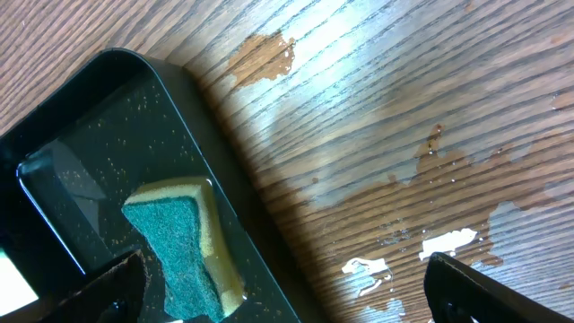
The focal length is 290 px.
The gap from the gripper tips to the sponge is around 0.102 m.
